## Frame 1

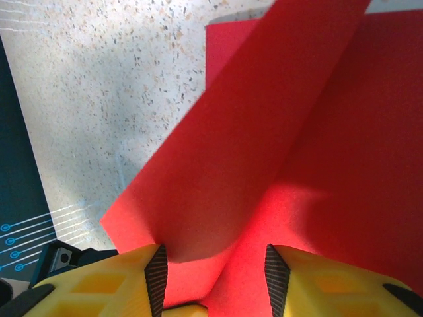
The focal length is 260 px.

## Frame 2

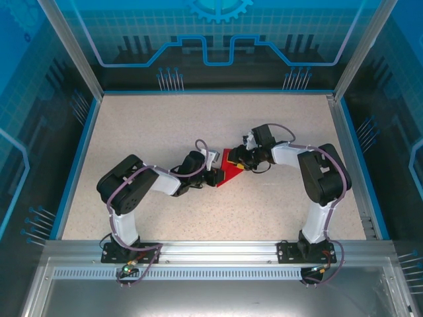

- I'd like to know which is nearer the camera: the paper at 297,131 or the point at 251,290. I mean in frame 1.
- The paper at 297,131
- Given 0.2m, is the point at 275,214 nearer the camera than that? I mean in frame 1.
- Yes
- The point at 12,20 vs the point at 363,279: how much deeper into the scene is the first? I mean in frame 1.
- ~0.321m
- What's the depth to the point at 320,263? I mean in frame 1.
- ~0.072m
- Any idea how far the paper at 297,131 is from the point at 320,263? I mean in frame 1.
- ~0.041m
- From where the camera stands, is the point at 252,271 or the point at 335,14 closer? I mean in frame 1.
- The point at 335,14
